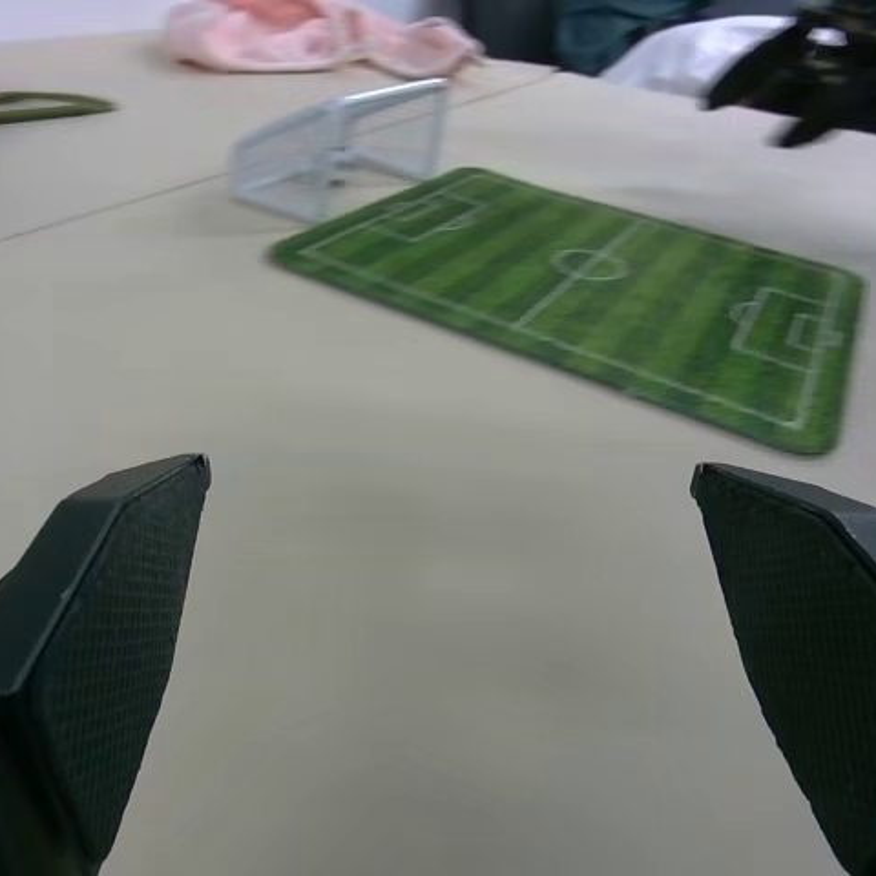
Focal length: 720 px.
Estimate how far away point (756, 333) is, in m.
0.29
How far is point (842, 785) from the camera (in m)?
0.07
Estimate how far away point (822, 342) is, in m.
0.29
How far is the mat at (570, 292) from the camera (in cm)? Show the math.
Actual size ≈ 22.7 cm
Opposite edges: (324, 224), (850, 370)
Size in pixels = √((850 - 324)² + (370 - 224)²) = 546 px
Depth = focal length · actual size / size in pixels = 720 · 22.7 / 546 = 29.9 cm
